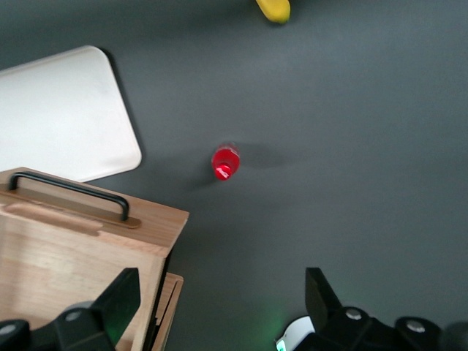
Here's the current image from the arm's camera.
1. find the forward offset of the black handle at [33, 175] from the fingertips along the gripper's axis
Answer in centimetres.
23.6
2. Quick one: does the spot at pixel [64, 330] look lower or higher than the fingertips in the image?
lower
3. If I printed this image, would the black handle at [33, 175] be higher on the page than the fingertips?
yes
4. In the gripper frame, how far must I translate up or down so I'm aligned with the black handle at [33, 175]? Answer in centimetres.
up by 2.3
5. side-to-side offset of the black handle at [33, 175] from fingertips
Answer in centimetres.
left by 27.5
